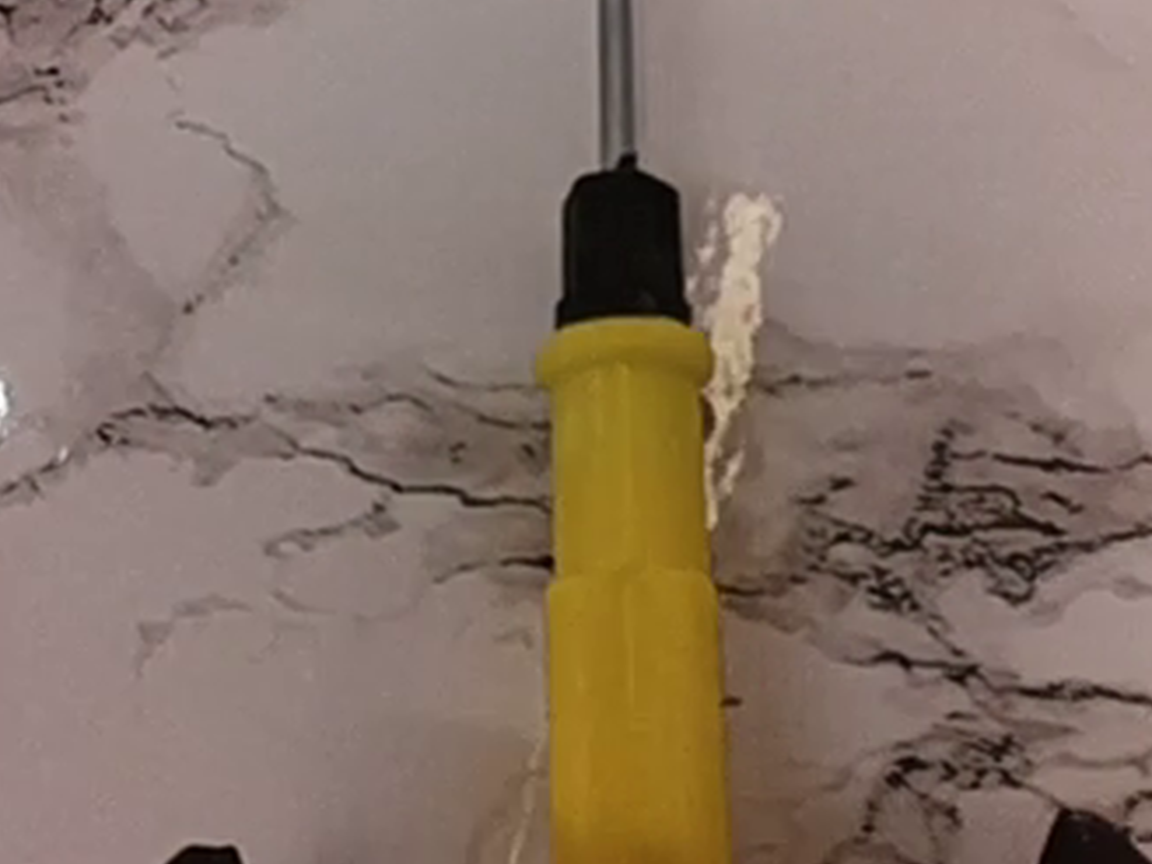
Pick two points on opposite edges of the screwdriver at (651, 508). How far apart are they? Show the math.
Real span: about 1.5 cm
Edges: (553, 512), (707, 506)
Apparent span = sqrt((707 - 553)^2 + (512 - 506)^2) = 154 px
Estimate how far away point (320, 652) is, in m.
0.126
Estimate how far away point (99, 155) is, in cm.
15.4
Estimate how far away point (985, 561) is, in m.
0.124
